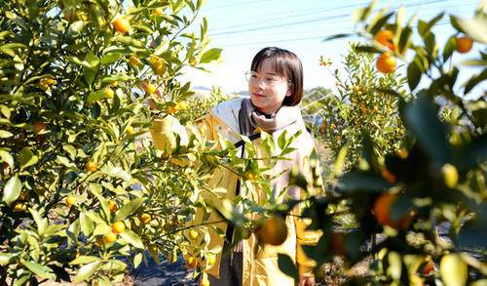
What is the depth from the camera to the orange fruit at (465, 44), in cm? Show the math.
Edge pixels: (456, 44), (473, 44)
Actual size across the line of sight ≈ 2.5 cm
Apparent size = 473 - 456 = 17 px
Focal length ≈ 340 px
Distance = focal length × actual size / apparent size = 340 × 2.5 / 17 = 50.0 cm
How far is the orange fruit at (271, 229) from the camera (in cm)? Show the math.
Edge pixels: (254, 231), (287, 231)
Actual size across the line of sight ≈ 4.7 cm
Apparent size = 287 - 254 = 33 px
Distance = focal length × actual size / apparent size = 340 × 4.7 / 33 = 48.4 cm
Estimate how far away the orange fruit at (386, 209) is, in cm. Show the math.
Edge pixels: (373, 214), (411, 214)
Actual size across the line of sight ≈ 4.2 cm
Apparent size = 411 - 373 = 38 px
Distance = focal length × actual size / apparent size = 340 × 4.2 / 38 = 37.6 cm
